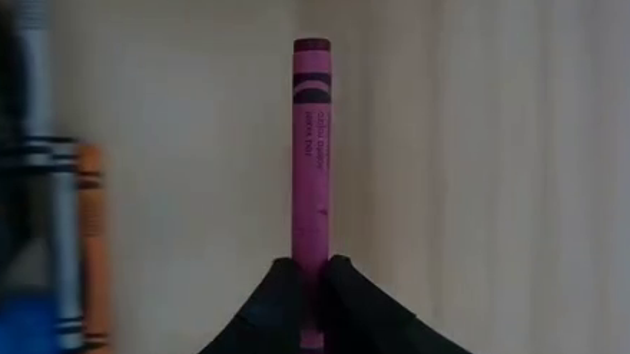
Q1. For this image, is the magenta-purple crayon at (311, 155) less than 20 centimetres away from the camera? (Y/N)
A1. Y

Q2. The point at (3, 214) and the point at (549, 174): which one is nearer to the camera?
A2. the point at (3, 214)

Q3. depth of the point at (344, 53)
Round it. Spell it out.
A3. seventeen centimetres

